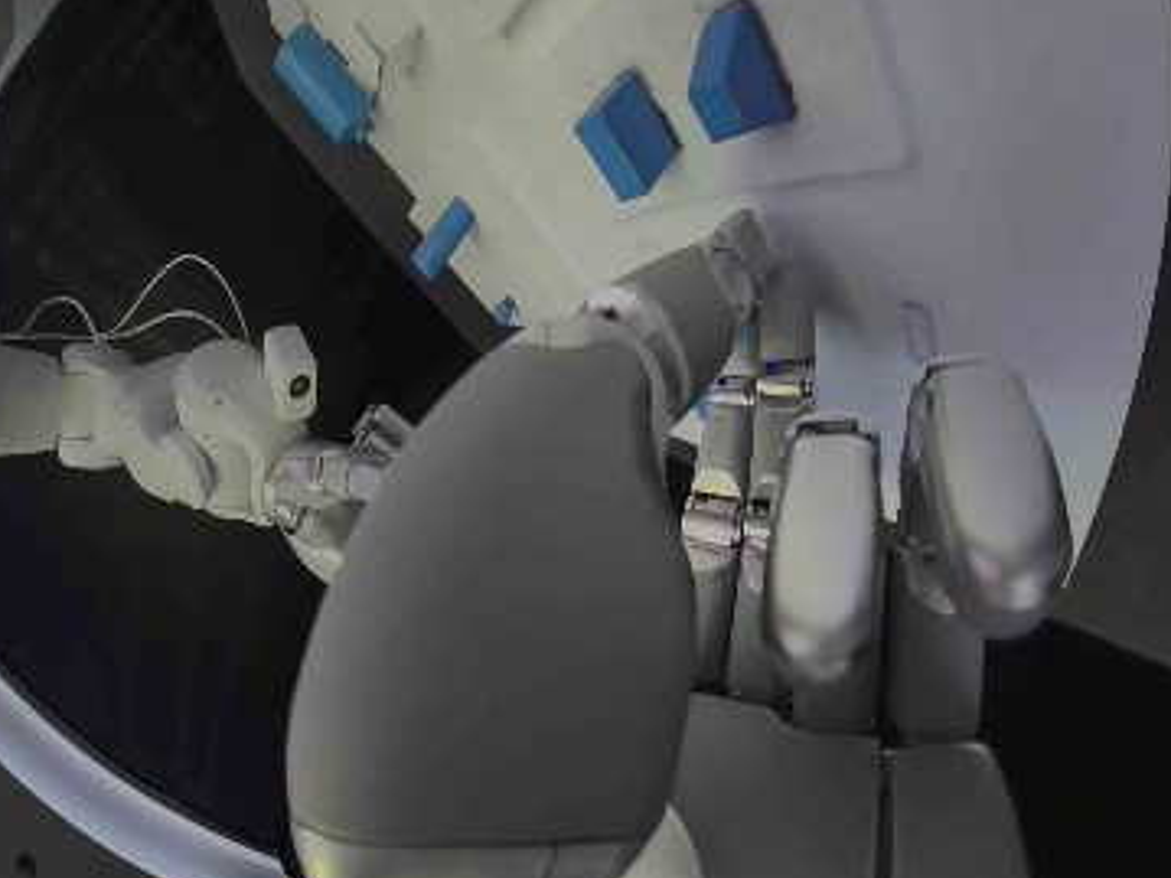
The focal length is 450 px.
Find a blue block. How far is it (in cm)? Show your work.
Pixel: (735, 79)
Edge pixels: (710, 22), (753, 128)
Apparent size = sqrt((753 - 710)**2 + (128 - 22)**2) = 114 px
Actual size ~ 2.0 cm
Depth = focal length * actual size / apparent size = 450 * 2.0 / 114 = 7.9 cm
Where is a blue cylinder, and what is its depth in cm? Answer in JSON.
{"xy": [438, 249], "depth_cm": 21.3}
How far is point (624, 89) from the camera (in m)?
0.10
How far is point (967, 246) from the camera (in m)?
0.09
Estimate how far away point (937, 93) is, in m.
0.07
